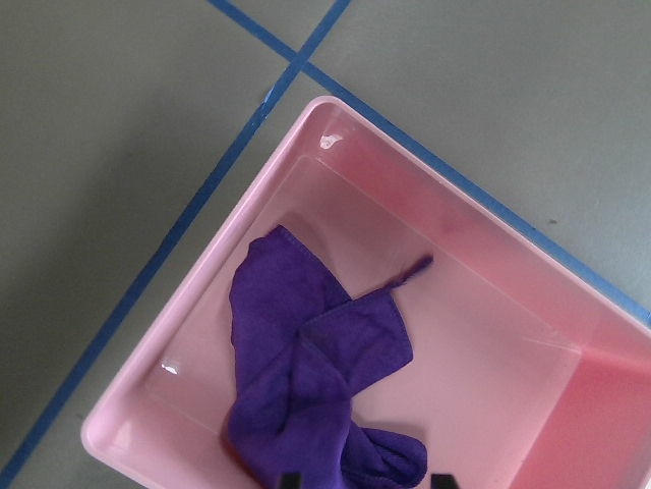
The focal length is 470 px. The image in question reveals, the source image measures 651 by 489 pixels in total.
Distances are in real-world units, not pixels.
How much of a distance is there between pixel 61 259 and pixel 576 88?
17.87 inches

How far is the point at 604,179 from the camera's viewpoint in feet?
1.389

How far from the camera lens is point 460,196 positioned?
0.969ft

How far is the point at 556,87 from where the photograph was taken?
16.51 inches

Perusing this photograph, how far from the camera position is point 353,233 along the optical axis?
383 millimetres

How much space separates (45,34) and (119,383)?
0.887 feet

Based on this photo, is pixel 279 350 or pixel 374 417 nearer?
pixel 279 350

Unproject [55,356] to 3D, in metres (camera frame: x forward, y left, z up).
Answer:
(0.346, 0.200, -0.083)

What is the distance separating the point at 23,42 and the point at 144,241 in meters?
0.173

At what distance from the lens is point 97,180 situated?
0.355 metres

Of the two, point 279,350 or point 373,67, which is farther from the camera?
point 373,67

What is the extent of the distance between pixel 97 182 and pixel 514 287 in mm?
338

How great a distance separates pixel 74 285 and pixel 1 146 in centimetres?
11.6

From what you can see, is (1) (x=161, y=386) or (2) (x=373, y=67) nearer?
(1) (x=161, y=386)

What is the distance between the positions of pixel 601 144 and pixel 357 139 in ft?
0.847

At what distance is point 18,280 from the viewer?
0.344 meters

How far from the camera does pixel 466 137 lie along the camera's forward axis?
404mm

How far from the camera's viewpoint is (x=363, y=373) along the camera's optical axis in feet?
1.218

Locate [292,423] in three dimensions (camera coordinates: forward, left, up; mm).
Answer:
(340, 25, -130)

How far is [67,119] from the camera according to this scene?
35.4cm

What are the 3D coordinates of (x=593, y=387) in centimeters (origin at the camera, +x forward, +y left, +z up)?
(39.0, -22.2, -12.0)
